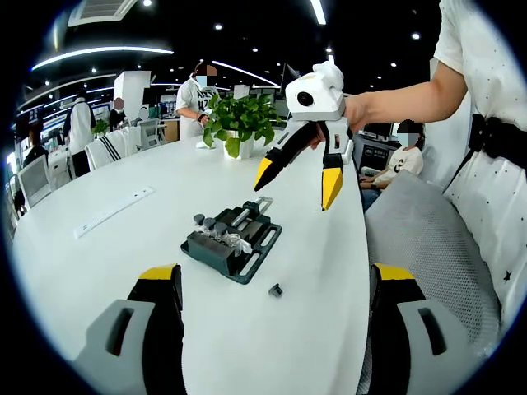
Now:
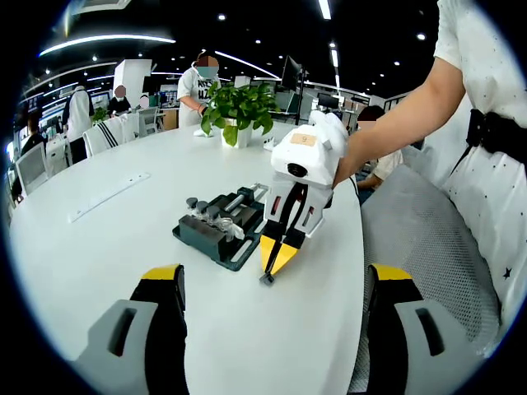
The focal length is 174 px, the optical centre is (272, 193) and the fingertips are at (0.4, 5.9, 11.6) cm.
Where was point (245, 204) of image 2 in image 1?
[251, 218]
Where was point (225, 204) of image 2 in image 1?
[231, 219]
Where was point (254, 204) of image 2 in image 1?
[259, 217]
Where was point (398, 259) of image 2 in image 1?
[402, 264]
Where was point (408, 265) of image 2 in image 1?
[411, 270]
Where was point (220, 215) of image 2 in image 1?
[227, 231]
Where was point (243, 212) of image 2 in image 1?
[249, 226]
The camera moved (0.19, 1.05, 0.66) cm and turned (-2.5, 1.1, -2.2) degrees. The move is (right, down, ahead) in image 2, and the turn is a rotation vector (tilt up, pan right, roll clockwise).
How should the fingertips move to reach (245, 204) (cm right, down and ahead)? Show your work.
Same point in image 1: (251, 218)
Lens distortion: small
Corrected for the turn = (251, 218) rotated by (2.5, -1.1, 2.2) degrees = (247, 209)
Shift in y = 209 - 204 = 5 px, too small to triangulate
Depth ≈ 33.1 cm
Right of the camera ≈ -5.0 cm
Down from the camera ≈ 2.2 cm
Offset = (right, down, depth) - fingertips = (-5.0, 2.2, 33.1) - (0.4, 5.9, 11.6) = (-5.4, -3.7, 21.5) cm
Between the fingers? no
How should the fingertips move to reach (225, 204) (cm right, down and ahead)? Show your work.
Same point in image 1: (231, 219)
Lens distortion: small
Corrected for the turn = (231, 219) rotated by (2.5, -1.1, 2.2) degrees = (227, 210)
Shift in y = 210 - 204 = 6 px, too small to triangulate
Depth ≈ 31.4 cm
Right of the camera ≈ -8.7 cm
Down from the camera ≈ 2.1 cm
Offset = (right, down, depth) - fingertips = (-8.7, 2.1, 31.4) - (0.4, 5.9, 11.6) = (-9.1, -3.8, 19.8) cm
Between the fingers? no
